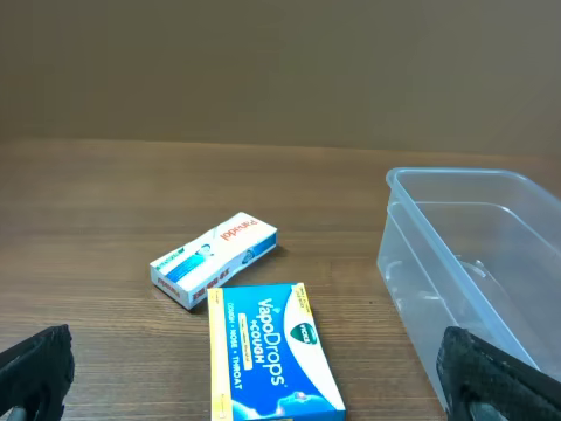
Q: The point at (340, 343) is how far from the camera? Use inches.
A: 12 in
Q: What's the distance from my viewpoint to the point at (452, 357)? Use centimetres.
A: 9 cm
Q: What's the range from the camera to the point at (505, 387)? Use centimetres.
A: 7 cm
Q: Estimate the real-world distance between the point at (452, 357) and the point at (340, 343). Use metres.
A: 0.22 m
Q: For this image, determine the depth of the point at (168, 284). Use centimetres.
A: 31 cm
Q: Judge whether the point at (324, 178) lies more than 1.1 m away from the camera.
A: No
